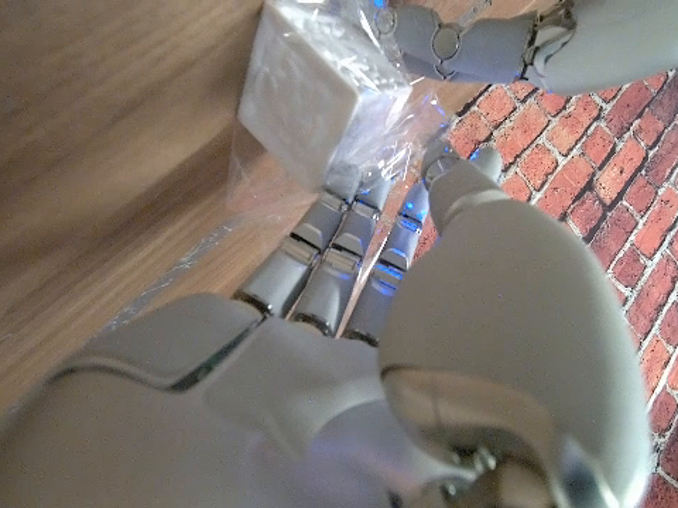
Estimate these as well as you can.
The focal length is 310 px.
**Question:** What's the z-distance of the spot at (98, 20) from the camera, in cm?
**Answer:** roughly 10.1 centimeters

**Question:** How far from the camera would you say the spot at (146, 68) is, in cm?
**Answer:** roughly 11.9 centimeters

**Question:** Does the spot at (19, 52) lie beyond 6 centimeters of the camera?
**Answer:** yes

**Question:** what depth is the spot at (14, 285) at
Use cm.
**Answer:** roughly 14.7 centimeters

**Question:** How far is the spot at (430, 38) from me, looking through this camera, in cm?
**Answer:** roughly 15.5 centimeters

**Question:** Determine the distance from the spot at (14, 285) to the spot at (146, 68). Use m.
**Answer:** roughly 0.098 meters

